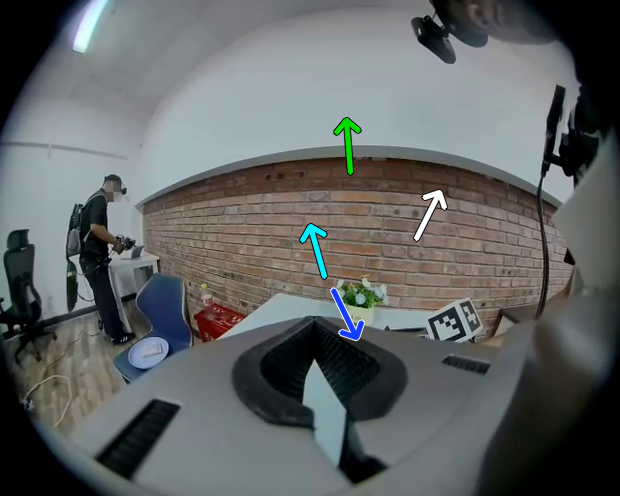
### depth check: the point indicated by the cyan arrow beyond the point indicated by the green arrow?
Yes

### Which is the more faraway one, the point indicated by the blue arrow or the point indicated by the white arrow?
The point indicated by the white arrow is deeper.

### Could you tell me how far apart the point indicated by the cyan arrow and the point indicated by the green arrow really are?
Roughly 0.477 m in a straight line.

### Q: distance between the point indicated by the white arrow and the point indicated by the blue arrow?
About 0.752 m.

